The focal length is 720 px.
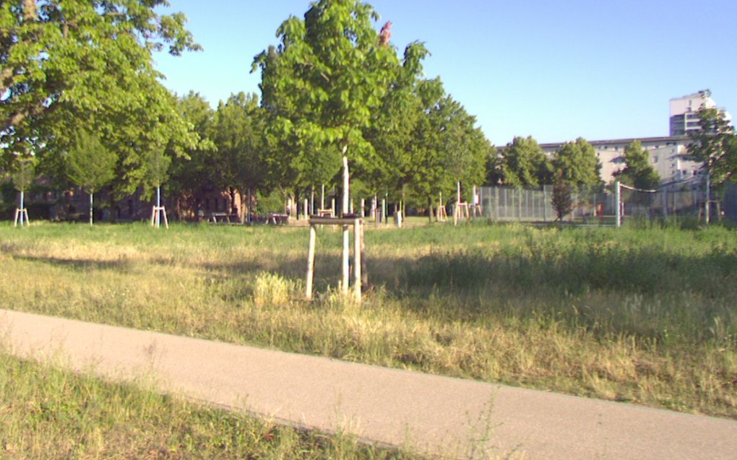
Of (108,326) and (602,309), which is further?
(602,309)

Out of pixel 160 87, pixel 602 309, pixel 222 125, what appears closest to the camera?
pixel 602 309

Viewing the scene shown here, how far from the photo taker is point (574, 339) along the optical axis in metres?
7.31

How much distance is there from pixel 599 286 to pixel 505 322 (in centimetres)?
315

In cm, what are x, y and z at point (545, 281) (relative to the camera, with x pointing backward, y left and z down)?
(-1124, -257, 73)

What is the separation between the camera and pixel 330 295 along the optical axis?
10.3 meters

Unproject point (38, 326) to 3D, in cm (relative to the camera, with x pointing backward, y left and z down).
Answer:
(-939, 451, 128)

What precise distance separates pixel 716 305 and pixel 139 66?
34.5ft

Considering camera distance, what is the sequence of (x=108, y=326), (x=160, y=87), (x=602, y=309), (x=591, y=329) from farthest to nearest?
(x=160, y=87)
(x=602, y=309)
(x=108, y=326)
(x=591, y=329)

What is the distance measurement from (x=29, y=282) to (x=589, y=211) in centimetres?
6745

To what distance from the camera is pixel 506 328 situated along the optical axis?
787 cm

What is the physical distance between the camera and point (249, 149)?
44.9 m

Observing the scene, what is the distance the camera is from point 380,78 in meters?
8.82

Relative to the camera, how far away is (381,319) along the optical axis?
8329 millimetres

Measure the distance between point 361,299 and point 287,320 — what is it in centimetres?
187

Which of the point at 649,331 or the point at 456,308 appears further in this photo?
the point at 456,308

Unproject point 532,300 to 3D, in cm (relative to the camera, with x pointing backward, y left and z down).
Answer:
(-1053, -223, 95)

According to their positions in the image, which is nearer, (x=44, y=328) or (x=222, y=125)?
(x=44, y=328)

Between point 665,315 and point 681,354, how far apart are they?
1988 millimetres

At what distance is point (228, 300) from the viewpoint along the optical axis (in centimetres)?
1014

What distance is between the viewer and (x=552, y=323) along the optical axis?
805 centimetres

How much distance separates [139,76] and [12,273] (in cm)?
470

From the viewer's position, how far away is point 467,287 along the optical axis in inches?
431
